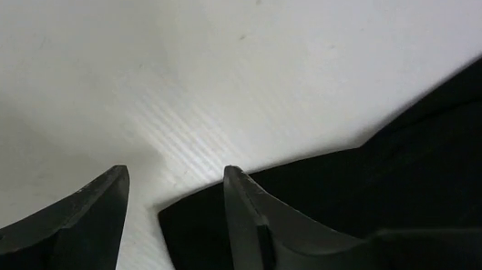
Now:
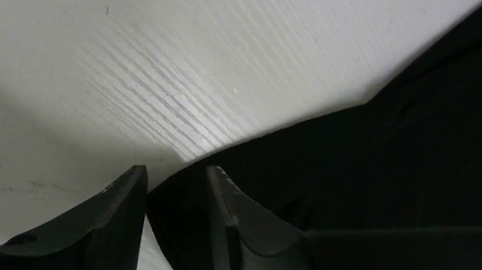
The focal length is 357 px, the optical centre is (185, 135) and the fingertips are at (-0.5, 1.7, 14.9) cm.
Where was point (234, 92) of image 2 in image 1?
[238, 133]
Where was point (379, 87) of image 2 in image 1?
[370, 134]
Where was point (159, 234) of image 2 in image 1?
[171, 247]
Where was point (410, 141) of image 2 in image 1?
[401, 184]
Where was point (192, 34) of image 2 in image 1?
[205, 85]
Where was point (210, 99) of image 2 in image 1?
[218, 137]
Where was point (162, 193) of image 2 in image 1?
[175, 211]
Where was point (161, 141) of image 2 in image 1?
[176, 168]
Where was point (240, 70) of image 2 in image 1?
[243, 115]
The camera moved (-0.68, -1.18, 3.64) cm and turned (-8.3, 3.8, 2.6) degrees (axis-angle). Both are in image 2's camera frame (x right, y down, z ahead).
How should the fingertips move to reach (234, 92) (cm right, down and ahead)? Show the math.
Match in image 1: (238, 133)
Lens distortion: small
Without the rotation = (238, 133) rotated by (8.3, -3.8, -2.6) degrees = (213, 79)
Shift in x = 213 − 234 = -21 px
Pixels from centre = 213 − 185 = 28 px
Depth = (focal length × move right − pixels from centre × move ahead) ÷ shift = (357 × (-0.68) − 28 × 3.64) ÷ (-21) = (-242.76 − 101.92) ÷ (-21) = -344.68 ÷ (-21) = 16.4 cm
Right of the camera = (x − centre x) × depth ÷ focal length = (234 − 185) × 16.4 ÷ 357 = 2.3 cm
Down from the camera = (y − centre y) × depth ÷ focal length = (92 − 135) × 16.4 ÷ 357 = -2.0 cm
Offset = (right, down, depth) − fingertips = (2.3, -2.0, 16.4) − (-0.5, 1.7, 14.9) = (2.8, -3.7, 1.5) cm
Would the fingertips close on that exact spot? no
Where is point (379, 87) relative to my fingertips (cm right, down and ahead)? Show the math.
Match in image 1: (370, 134)
Lens distortion: small
Without the rotation = (370, 134) rotated by (8.3, -3.8, -2.6) degrees = (342, 75)
Shift in x = 342 − 379 = -37 px
Pixels from centre = 342 − 185 = 157 px
Depth = (focal length × move right − pixels from centre × move ahead) ÷ shift = (357 × (-0.68) − 157 × 3.64) ÷ (-37) = (-242.76 − 571.48) ÷ (-37) = -814.24 ÷ (-37) = 22.0 cm
Right of the camera ≈ 12.1 cm
Down from the camera ≈ -3.0 cm
Offset = (right, down, depth) − fingertips = (12.1, -3.0, 22.0) − (-0.5, 1.7, 14.9) = (12.6, -4.7, 7.1) cm
Would the fingertips close on that exact spot? no
